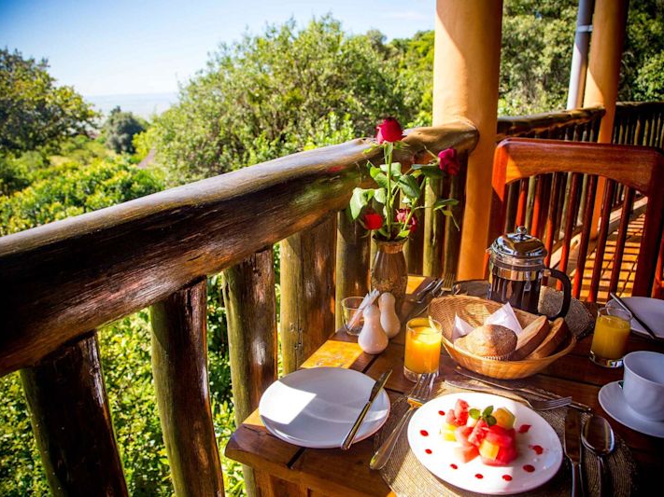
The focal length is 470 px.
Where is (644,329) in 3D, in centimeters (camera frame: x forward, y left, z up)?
(122, -81, -21)

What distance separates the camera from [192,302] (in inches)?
38.3

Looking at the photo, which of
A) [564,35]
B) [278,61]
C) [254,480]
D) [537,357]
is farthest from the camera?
[564,35]

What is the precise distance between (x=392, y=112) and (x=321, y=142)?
171 inches

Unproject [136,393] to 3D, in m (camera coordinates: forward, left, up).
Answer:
(3.60, 1.50, -1.11)

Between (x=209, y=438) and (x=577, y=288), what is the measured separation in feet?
4.82

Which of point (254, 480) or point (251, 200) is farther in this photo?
point (254, 480)

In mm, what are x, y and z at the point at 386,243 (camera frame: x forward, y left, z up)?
(1311, -151, 13)

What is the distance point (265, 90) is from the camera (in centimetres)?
854

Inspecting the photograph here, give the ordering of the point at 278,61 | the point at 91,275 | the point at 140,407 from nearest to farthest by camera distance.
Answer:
the point at 91,275 < the point at 140,407 < the point at 278,61

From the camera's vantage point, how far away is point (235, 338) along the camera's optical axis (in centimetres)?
121

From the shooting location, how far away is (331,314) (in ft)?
5.16

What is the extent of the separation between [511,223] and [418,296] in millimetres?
1462

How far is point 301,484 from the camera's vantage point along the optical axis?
2.71 feet

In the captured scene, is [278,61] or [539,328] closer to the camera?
[539,328]

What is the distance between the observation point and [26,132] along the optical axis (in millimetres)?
17283

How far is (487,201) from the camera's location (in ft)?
8.09

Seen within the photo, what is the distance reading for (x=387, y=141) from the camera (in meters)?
1.26

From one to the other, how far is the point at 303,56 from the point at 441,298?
811cm

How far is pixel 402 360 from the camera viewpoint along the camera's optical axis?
1.16 meters

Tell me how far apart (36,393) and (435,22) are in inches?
88.8

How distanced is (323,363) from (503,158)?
46.9 inches

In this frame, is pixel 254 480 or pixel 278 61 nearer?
pixel 254 480
